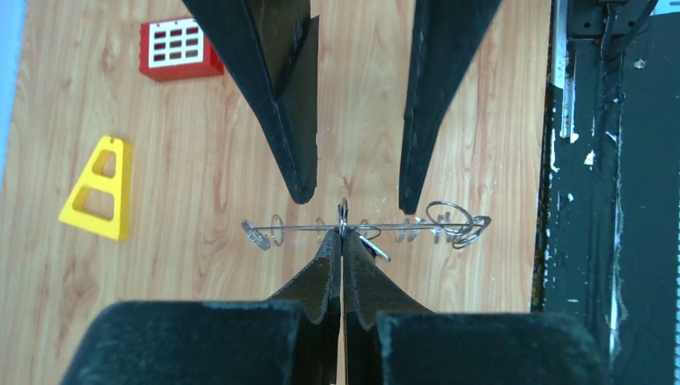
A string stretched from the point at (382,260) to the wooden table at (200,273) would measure 225 mm.
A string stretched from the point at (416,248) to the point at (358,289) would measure 307 mm.
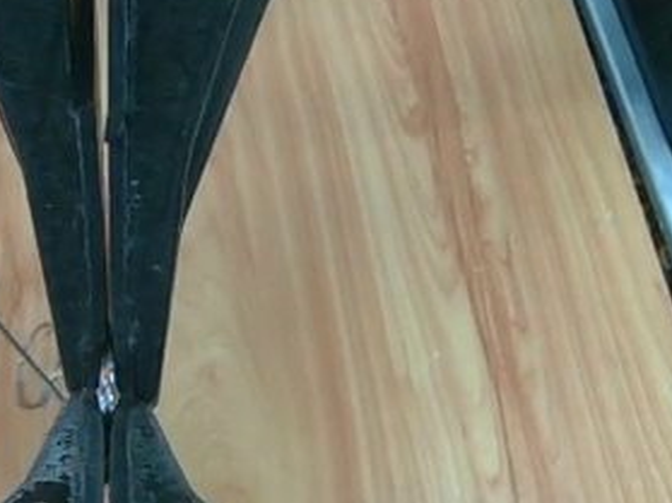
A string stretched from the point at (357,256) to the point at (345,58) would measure 102 mm.
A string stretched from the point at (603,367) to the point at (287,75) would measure 184 mm.
